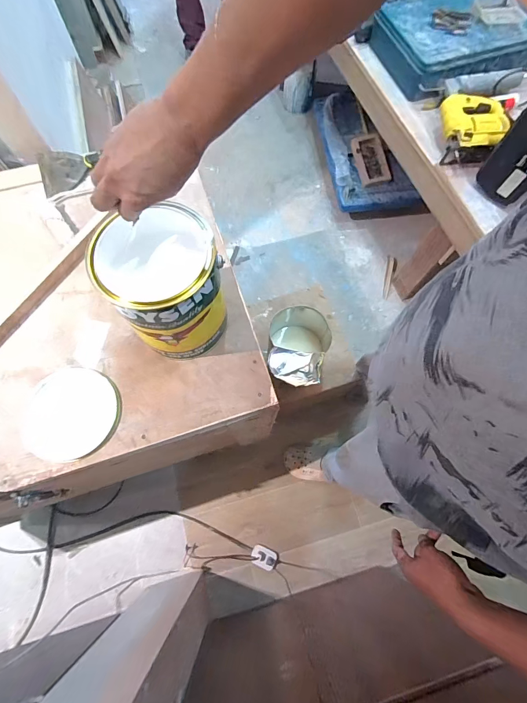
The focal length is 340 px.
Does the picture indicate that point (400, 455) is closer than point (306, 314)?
Yes

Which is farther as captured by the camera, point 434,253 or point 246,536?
point 434,253

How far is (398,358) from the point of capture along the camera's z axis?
11.98 inches

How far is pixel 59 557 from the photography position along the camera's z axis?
1116mm

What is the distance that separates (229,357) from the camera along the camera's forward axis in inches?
23.54

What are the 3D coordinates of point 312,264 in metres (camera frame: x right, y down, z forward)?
(0.228, -0.407, 1.568)

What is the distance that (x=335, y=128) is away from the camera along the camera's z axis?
1.623 metres

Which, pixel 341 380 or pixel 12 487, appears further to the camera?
pixel 341 380

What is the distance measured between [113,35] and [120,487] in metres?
2.525

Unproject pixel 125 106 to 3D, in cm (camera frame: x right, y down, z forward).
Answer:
(-57.2, -101.3, 139.2)

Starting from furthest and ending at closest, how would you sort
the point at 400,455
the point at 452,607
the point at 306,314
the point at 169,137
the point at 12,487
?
the point at 306,314, the point at 12,487, the point at 452,607, the point at 400,455, the point at 169,137

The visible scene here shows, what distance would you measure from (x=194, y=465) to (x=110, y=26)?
2520mm

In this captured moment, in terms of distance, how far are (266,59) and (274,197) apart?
4.957ft

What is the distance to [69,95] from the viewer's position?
109.7 cm

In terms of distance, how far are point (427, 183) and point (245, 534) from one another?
1.317 m

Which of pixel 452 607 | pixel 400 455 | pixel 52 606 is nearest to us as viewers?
pixel 400 455

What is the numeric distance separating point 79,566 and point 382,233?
181.2cm

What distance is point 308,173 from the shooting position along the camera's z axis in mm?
1745

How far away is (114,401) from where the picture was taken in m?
0.571

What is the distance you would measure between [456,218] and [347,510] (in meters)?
1.048

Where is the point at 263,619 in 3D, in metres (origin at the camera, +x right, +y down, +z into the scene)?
(0.001, 0.699, 0.877)

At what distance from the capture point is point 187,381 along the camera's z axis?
58.1 centimetres

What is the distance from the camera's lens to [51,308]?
24.37 inches
